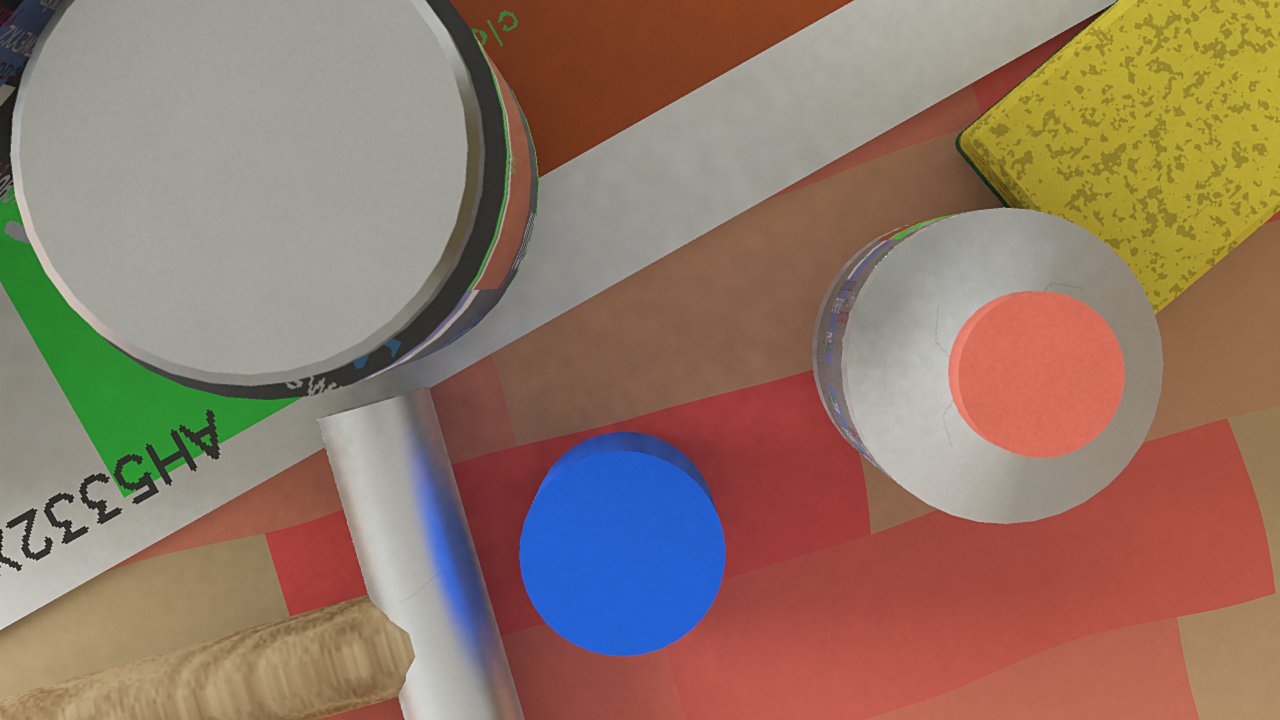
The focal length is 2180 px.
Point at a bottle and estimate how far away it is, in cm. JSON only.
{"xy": [990, 362], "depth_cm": 39.2}
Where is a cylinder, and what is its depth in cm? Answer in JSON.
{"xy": [622, 545], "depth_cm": 46.1}
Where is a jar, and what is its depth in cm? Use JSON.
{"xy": [272, 184], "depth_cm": 36.6}
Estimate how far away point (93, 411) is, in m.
0.52
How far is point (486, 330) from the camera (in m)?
0.52
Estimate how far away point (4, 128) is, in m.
0.42
